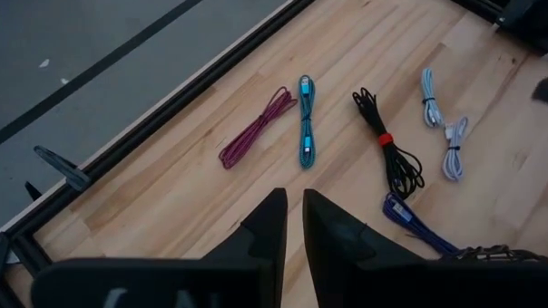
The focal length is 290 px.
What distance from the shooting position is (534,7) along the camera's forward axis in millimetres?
533

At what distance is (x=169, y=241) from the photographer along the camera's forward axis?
1.378 ft

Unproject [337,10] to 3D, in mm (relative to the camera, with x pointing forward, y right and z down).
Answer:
(598, 128, -293)

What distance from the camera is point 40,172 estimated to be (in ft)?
4.39

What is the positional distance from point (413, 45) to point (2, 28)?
7.212 ft

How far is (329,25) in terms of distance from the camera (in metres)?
0.58

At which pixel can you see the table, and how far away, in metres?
(162,111), 0.492 metres

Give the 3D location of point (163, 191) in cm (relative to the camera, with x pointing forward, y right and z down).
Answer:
(44.8, -16.9, 5.8)

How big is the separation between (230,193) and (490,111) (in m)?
0.47

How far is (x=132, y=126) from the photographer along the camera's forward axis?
1.569 ft

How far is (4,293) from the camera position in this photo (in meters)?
0.37

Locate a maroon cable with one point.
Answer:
(257, 128)

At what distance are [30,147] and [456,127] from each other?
1.72m

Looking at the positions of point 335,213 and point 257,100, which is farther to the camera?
point 257,100

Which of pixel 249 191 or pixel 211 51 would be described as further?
pixel 211 51

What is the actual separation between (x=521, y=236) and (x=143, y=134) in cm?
60.0

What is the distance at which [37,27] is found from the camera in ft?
5.51

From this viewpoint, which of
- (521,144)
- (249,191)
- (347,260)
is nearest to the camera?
(347,260)

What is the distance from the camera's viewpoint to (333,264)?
7.4 cm
